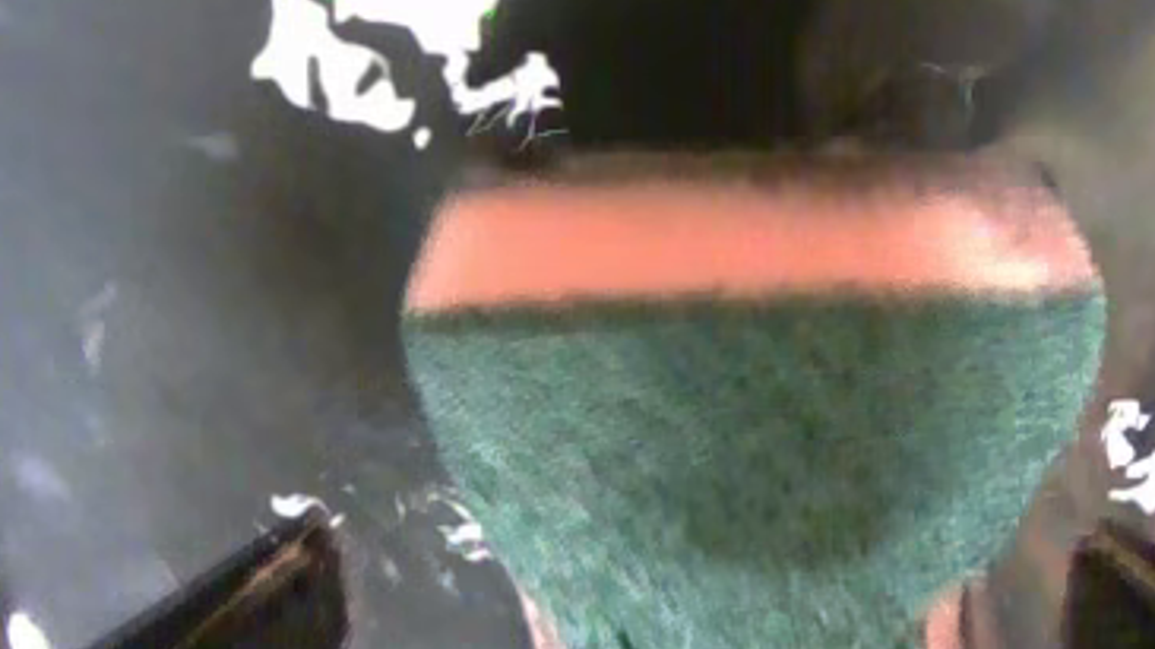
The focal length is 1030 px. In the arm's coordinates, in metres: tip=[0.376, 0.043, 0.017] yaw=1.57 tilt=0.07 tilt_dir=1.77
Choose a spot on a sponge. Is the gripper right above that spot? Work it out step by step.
Sponge: pixel (745, 419)
Spot straight below the gripper: (700, 572)
Error right in the picture: about 0.003 m
Error up in the picture: about 0.024 m
Picture right, in the arm's axes = (cos(yaw), sin(yaw)) = (cos(1.57), sin(1.57)) = (0.001, 1.000)
Picture up, in the arm's axes = (-sin(yaw), cos(yaw)) = (-1.000, 0.001)
Move = error right * picture right + error up * picture up = 0.003 * (0.001, 1.000) + 0.024 * (-1.000, 0.001) = (-0.024, 0.003) m
Goal = tip + move = (0.376, 0.043) + (-0.024, 0.003) = (0.352, 0.046) m
Length of the move = sqrt((-0.024)^2 + 0.003^2) = 0.024 m
Lined up (within 0.02 m)? 0.024 >= 0.02, so no
